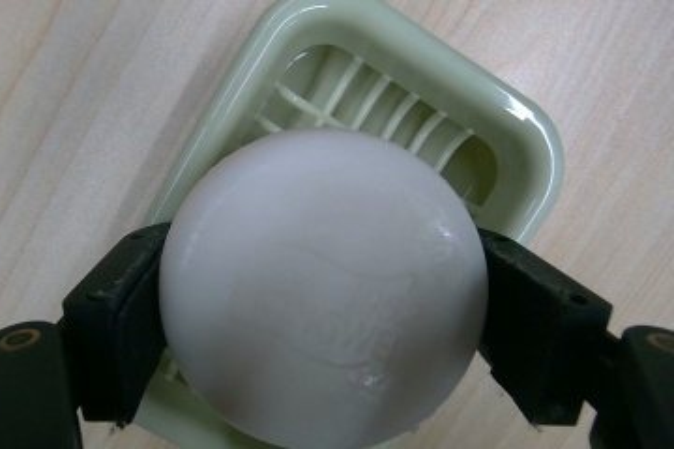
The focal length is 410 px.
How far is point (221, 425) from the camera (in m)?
0.12
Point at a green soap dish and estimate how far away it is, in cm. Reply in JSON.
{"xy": [341, 68], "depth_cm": 11.5}
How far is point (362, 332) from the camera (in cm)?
7.3
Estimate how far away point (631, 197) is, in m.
0.13
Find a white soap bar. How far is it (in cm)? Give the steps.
Location: (322, 287)
Edge pixels: (160, 289), (485, 289)
Size in pixels = 485 - 160 = 325 px
Real size ≈ 6.1 cm
Depth = focal length * real size / size in pixels = 410 * 6.1 / 325 = 7.7 cm
